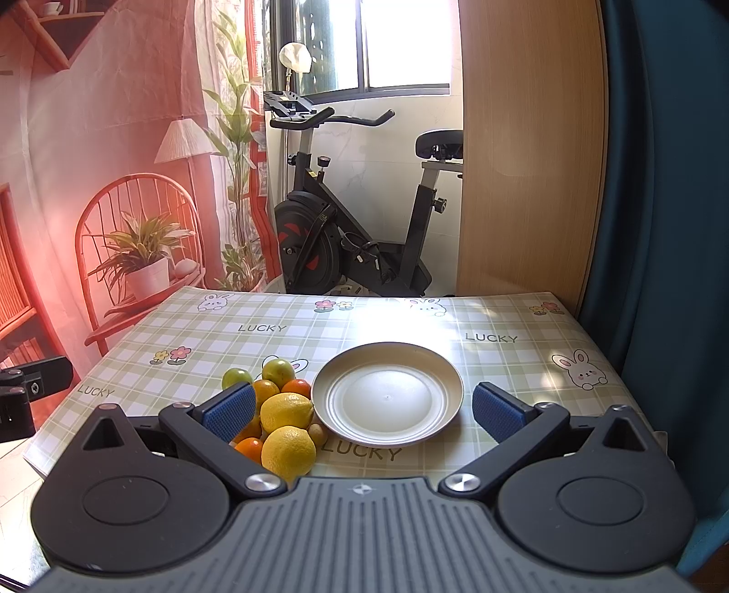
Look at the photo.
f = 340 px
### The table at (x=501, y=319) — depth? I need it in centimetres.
58.4 centimetres

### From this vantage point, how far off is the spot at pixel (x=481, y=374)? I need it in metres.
0.460 metres

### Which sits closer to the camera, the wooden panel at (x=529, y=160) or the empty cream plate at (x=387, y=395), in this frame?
the empty cream plate

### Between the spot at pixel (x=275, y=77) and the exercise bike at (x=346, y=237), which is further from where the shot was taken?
the spot at pixel (x=275, y=77)

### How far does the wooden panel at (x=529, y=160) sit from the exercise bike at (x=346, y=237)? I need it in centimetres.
65.1 centimetres

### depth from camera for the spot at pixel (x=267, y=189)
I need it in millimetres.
1312 millimetres

